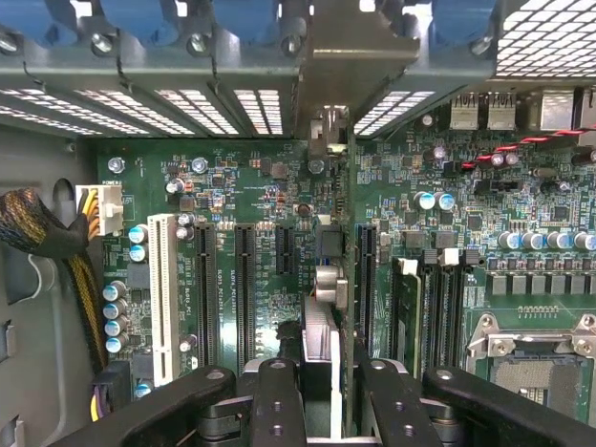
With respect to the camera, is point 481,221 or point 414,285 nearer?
point 414,285

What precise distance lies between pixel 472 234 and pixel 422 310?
4.8cm

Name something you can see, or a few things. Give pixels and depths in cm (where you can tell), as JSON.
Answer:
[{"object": "green motherboard", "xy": [251, 194], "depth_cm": 19.1}, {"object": "thin dark gpu card", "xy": [323, 316]}]

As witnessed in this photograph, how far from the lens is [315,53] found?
7.6 centimetres

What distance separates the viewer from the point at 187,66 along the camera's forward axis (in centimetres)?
8.1

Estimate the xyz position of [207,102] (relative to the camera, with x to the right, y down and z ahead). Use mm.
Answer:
(-26, -35, 109)

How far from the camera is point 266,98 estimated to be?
0.105m

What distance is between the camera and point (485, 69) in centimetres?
8.2

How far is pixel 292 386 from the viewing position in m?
0.098

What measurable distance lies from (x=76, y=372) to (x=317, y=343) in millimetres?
132

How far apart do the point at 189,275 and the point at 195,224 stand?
0.027m

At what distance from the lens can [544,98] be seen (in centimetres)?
16.3

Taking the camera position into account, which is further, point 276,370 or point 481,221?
point 481,221

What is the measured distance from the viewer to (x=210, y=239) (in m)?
0.189

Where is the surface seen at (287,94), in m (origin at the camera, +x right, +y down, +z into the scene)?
(-0.003, -0.035, 0.101)

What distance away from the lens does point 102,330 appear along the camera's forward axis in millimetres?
190

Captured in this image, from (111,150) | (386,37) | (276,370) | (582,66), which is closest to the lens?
(386,37)

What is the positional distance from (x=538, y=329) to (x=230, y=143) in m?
0.191
